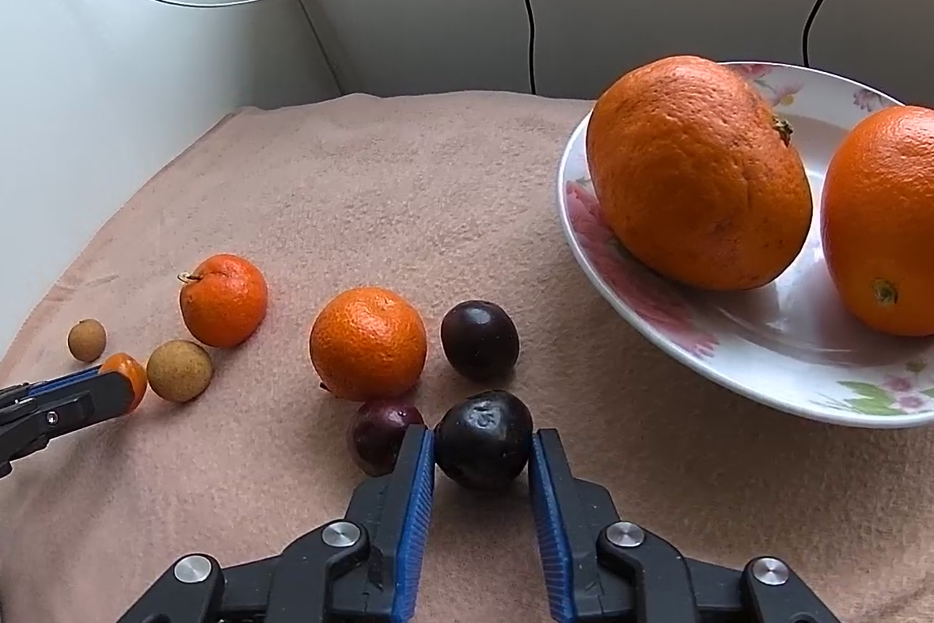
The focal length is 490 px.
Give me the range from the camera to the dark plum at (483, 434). 111 mm from the camera.
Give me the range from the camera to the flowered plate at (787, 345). 117 mm from the camera.
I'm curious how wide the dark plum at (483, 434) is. Approximately 23 mm.
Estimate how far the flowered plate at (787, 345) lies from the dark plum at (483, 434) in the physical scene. Looks like 88 mm.
